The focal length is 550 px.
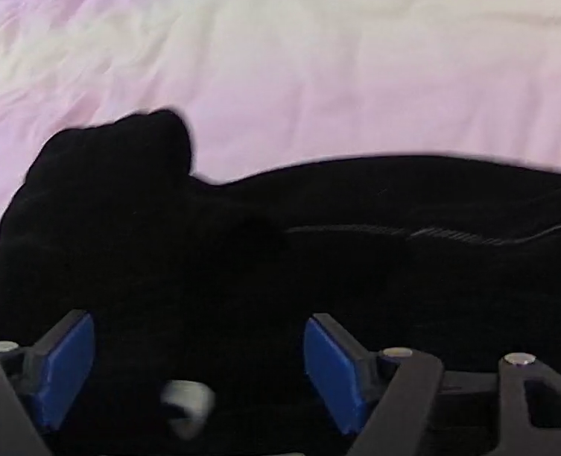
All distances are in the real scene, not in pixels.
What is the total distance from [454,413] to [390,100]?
0.921 ft

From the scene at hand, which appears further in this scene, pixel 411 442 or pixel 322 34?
pixel 322 34

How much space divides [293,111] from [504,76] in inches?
5.69

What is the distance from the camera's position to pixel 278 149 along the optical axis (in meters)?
0.322

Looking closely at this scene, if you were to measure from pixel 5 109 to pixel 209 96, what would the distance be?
0.196 metres

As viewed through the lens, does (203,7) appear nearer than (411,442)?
No

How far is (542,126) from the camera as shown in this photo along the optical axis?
0.981ft

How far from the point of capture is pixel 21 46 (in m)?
0.556

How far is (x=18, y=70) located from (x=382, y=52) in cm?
35.6

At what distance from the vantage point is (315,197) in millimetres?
284

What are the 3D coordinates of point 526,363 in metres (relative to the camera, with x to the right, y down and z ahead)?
(0.044, 0.024, 0.091)

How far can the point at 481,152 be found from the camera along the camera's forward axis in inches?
11.48

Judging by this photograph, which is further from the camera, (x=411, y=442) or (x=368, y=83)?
(x=368, y=83)

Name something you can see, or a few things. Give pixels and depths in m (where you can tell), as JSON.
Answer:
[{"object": "small white tag", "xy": [188, 402]}, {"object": "bed", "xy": [357, 4], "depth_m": 0.458}, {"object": "pants", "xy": [283, 257]}]

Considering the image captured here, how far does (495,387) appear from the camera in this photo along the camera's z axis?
0.284 feet

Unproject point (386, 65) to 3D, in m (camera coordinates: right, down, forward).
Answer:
(0.076, -0.112, 0.376)

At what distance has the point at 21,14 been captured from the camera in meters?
0.620

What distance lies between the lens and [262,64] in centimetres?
40.4
